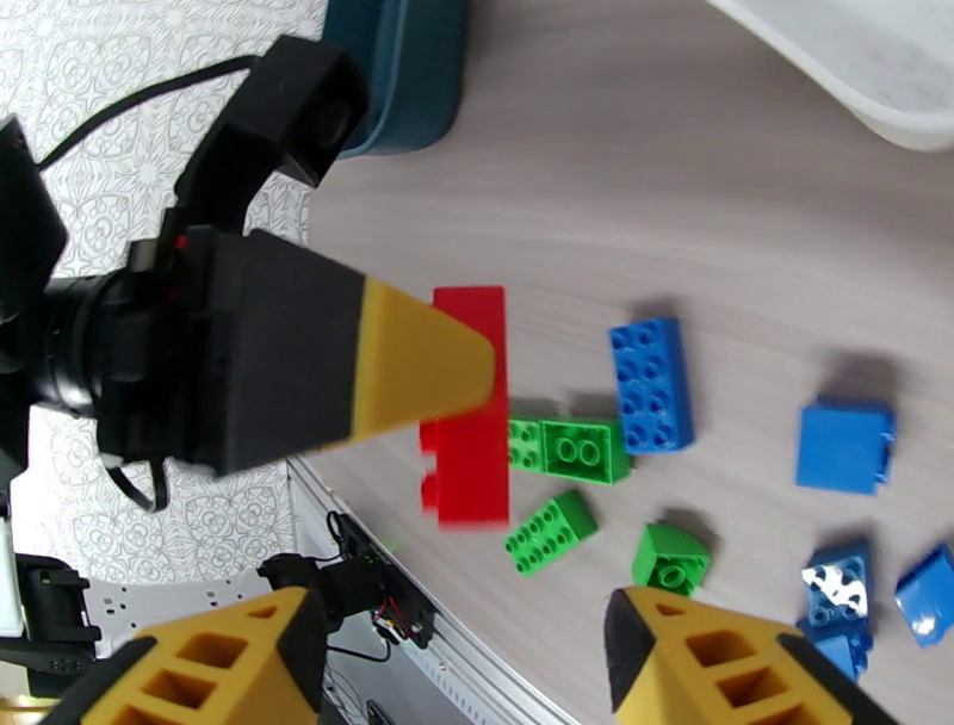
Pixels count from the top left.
(1) After exchanging the positions of the blue lego at x=648, y=348 and the red lego at x=465, y=489, would the camera see the red lego at x=465, y=489 as the nearer of the two?
Solution: no
(2) To keep a tool well away from the blue lego at x=648, y=348, on which side of the red lego at x=465, y=489 should it wait, right or left in the image?
Solution: left
(3) To shift a zoomed-in viewing window from the blue lego at x=648, y=348 over to the red lego at x=465, y=489, would the window move right or left?
Solution: left
(4) If the photo is cropped starting at the lower edge, would the blue lego at x=648, y=348 be removed before the red lego at x=465, y=489?
Solution: no
